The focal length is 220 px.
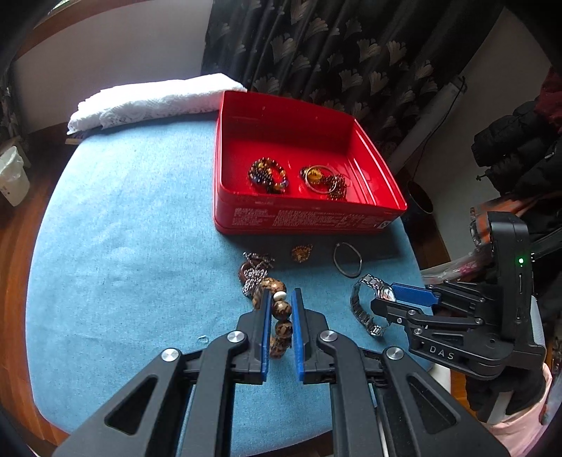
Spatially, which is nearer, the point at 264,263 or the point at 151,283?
the point at 151,283

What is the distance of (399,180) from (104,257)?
1.388 meters

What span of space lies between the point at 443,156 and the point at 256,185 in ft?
3.989

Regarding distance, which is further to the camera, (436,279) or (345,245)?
(436,279)

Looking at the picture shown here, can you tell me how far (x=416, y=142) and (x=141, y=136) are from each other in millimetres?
1192

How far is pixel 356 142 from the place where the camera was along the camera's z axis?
0.352m

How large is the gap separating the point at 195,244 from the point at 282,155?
7.90 inches

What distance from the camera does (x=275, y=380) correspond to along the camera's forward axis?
6.70 inches

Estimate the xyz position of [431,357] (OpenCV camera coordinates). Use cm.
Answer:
(11.2, 8.9, 11.4)

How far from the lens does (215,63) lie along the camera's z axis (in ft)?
2.159

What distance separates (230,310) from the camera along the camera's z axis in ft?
0.632

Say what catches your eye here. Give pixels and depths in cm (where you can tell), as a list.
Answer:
- chain (338, 186)
- dark bead bracelet (268, 174)
- red tin box (309, 218): 23.0 cm
- brown wooden bead bracelet (281, 316)
- white towel (150, 102): 25.5 cm

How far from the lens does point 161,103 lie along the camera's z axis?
26.4cm

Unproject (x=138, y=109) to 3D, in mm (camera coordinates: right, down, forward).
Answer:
(-237, -216, 251)

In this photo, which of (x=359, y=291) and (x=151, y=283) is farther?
(x=359, y=291)

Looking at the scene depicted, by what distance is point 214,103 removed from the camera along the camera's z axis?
1.027 feet

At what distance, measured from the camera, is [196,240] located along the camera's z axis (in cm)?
21.5

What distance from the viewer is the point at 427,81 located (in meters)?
0.686
